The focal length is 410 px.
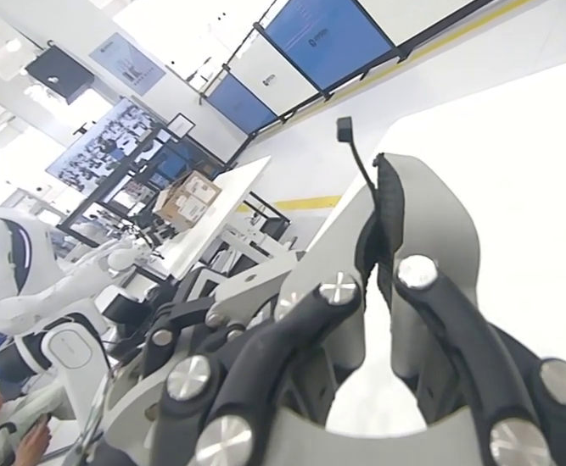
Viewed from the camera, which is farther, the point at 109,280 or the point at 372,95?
the point at 372,95

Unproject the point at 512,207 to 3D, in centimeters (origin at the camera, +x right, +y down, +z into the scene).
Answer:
(23.4, -2.6, 34.3)

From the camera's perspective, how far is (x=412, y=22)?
2.479 metres

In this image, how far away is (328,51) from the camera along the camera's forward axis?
3240mm

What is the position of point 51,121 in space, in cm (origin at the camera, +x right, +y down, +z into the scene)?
(-297.6, -158.0, 599.9)

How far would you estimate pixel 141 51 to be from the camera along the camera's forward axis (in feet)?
15.960

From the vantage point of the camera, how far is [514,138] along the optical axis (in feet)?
1.281

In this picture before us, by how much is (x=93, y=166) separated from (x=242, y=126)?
1.694 metres

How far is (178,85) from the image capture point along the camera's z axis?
194.70 inches

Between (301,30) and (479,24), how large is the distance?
65.84 inches

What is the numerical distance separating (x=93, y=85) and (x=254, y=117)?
6.131 ft

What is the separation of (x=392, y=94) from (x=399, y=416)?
8.036 ft

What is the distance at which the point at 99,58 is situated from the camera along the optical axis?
4.861 metres

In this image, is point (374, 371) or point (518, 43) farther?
point (518, 43)

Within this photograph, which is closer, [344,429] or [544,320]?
[544,320]

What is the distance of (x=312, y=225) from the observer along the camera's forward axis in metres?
2.198

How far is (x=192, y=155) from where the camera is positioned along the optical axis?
170.29 inches
